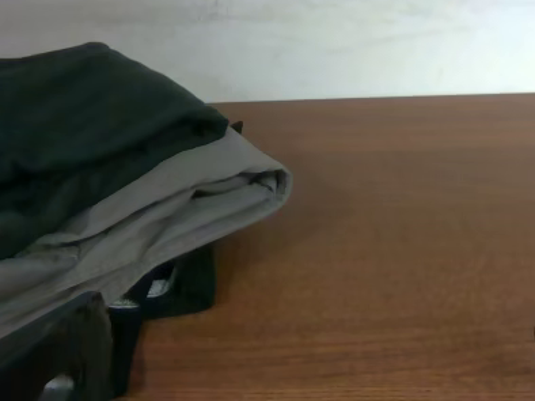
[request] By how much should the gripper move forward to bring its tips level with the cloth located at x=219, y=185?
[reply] 7.6 inches from the fingertips.
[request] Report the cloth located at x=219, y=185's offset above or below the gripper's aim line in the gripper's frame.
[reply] It's 3.1 inches down in the gripper's frame.
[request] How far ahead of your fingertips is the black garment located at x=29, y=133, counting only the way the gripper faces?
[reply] Estimated 7.4 inches.
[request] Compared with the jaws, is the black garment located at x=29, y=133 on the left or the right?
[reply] Looks like left.
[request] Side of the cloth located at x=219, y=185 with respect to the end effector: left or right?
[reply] That's left.
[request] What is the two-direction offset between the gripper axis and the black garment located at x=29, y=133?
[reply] You'd move 7.6 inches left and 1.5 inches down.
